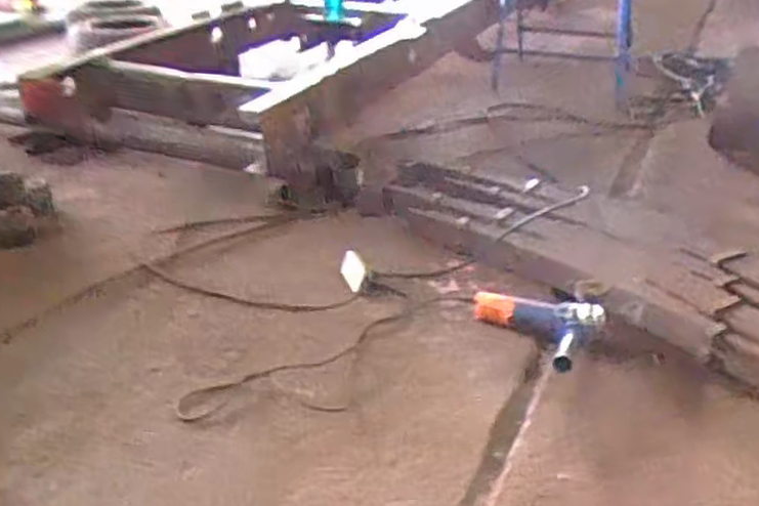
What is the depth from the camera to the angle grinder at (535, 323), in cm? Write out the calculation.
Opposite edges: (473, 308), (606, 321)
Real span across the line of sight ≈ 25.6 cm
Apparent span = √((606 - 473)² + (321 - 308)²) = 134 px
Focal length ≈ 750 px
Depth = focal length · real span / apparent span = 750 · 25.6 / 134 = 143.3 cm
